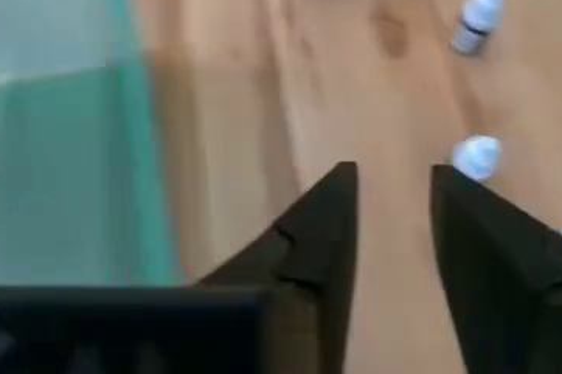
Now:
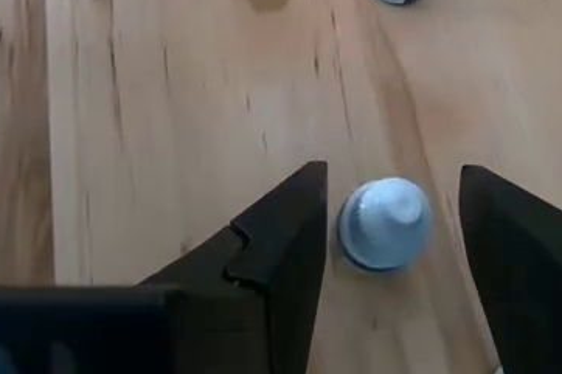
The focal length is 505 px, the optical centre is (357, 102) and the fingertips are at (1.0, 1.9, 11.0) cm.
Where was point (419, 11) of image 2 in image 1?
[480, 59]
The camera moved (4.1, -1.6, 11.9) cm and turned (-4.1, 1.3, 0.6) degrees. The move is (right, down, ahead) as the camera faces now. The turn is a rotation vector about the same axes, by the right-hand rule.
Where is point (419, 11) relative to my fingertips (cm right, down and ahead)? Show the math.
Same point in image 1: (480, 59)
Lens distortion: small
With the camera's turn undone = (480, 59) rotated by (4.1, -1.3, -0.6) degrees = (468, 21)
Parallax in x = 468 − 419 = 49 px
Pixels from centre = 468 − 357 = 111 px
Depth = (focal length × move right − pixels from centre × move ahead) ÷ parallax = (505 × 4.1 − 111 × 11.9) ÷ 49 = (2070.5 − 1320.9) ÷ 49 = 749.6 ÷ 49 = 15.3 cm
Right of the camera = (x − centre x) × depth ÷ focal length = (419 − 357) × 15.3 ÷ 505 = 1.9 cm
Down from the camera = (y − centre y) × depth ÷ focal length = (11 − 102) × 15.3 ÷ 505 = -2.8 cm
From the fingertips = (right, down, depth) − fingertips = (1.9, -2.8, 15.3) − (1.0, 1.9, 11.0) = (0.9, -4.7, 4.3) cm
Would closing now pinch that exact spot? no
